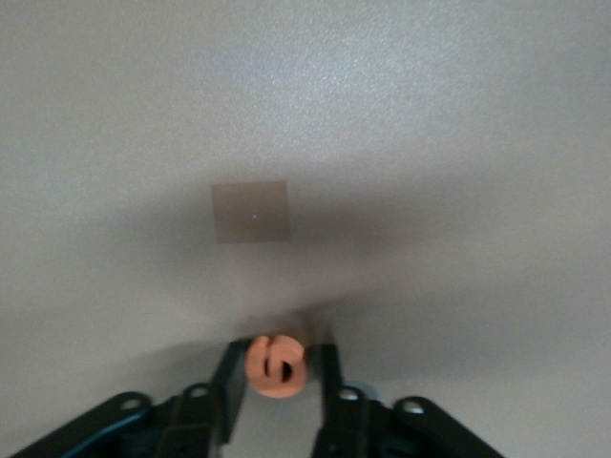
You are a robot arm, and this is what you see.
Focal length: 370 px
The spot at pixel (x=88, y=362) sits 6.5 inches from the camera.
The spot at pixel (x=309, y=214) sits 5.7 inches from the camera.
The camera sees the spot at pixel (x=15, y=101) at a depth of 5.7 inches.
Taking depth into account, the spot at pixel (x=500, y=277) and the spot at pixel (x=114, y=263) are 6.2 inches apart.
The straight-line distance between the spot at pixel (x=117, y=342) and the spot at pixel (x=88, y=362) is 0.7 inches.
